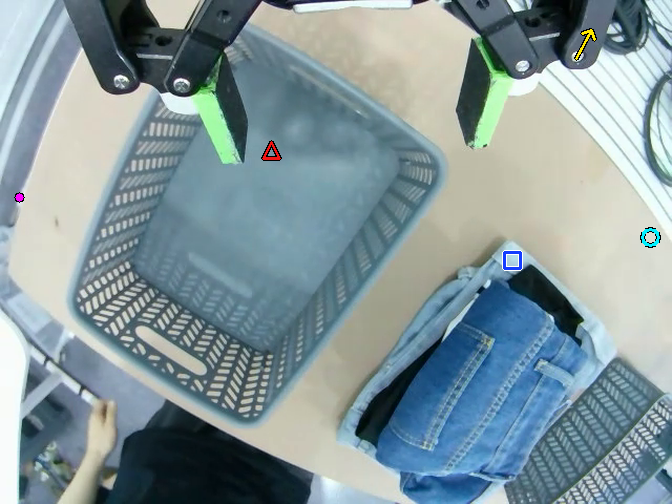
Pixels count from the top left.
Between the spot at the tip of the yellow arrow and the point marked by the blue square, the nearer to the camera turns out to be the spot at the tip of the yellow arrow.
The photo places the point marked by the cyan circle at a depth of 41.0 centimetres.
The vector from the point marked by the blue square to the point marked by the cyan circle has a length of 25.7 centimetres.
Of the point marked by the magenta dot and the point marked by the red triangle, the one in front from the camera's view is the point marked by the red triangle.
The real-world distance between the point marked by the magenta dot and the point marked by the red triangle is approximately 163.9 centimetres.
